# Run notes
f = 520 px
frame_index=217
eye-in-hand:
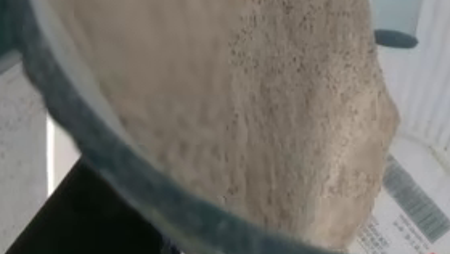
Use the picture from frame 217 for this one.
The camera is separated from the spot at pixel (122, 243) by 8.2 cm.
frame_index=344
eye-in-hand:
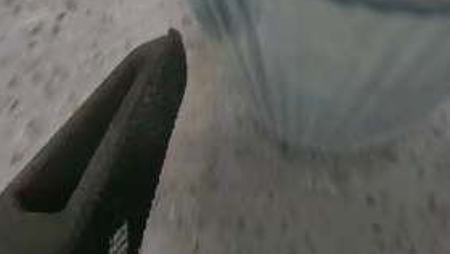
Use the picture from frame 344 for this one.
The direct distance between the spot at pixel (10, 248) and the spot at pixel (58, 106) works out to 9.3 cm.
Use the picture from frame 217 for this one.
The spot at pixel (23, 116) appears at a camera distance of 36.1 cm.
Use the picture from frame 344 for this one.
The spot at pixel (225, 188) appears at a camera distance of 15.6 cm.
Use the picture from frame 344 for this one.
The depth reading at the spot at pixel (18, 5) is 17.6 cm.
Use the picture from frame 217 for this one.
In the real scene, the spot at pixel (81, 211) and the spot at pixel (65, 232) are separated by 0.4 cm, point to point.
